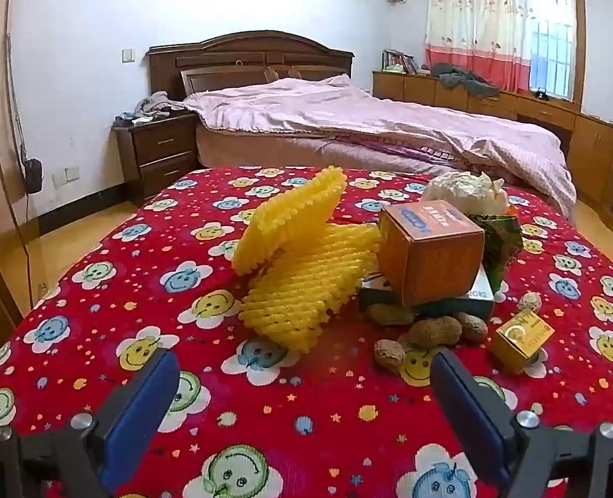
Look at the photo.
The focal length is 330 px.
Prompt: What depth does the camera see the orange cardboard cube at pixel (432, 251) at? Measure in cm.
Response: About 16.0 cm.

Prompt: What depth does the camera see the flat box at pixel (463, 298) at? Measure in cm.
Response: About 18.3 cm.

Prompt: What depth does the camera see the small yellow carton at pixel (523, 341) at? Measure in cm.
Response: About 15.1 cm.

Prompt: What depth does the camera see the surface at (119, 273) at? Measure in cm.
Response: About 24.1 cm.

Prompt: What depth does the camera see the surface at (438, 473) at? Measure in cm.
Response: About 10.7 cm.

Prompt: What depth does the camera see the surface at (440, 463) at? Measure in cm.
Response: About 11.1 cm.

